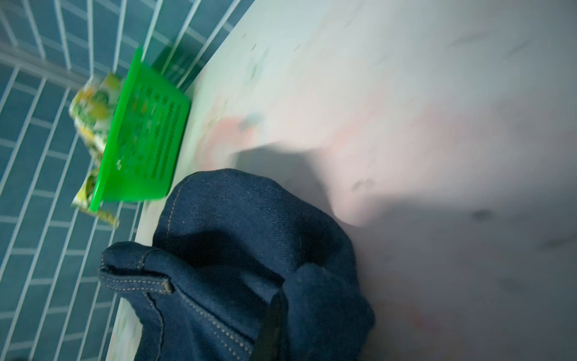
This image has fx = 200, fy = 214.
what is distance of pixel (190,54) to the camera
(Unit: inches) It's roughly 16.7 inches from the lens.
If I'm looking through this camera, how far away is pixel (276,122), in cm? I'd estimate 16.4 centimeters.
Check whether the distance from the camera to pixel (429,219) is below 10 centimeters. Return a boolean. true
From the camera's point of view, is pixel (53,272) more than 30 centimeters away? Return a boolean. true
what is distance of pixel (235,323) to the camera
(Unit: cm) It's about 9.0 centimeters away.
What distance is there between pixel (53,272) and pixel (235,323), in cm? 70.2 centimeters
